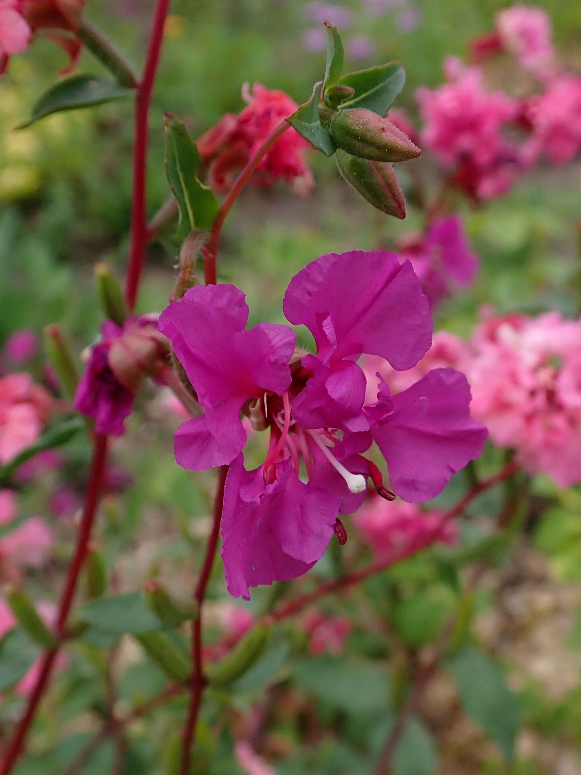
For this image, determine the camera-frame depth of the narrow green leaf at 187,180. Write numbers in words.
twelve centimetres
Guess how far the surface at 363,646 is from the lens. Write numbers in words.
twenty-seven centimetres
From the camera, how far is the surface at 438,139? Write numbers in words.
twenty-four centimetres
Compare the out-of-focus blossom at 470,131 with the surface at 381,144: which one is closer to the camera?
the surface at 381,144
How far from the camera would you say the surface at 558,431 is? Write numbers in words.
seventeen centimetres
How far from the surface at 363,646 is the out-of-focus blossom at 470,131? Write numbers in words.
thirteen centimetres
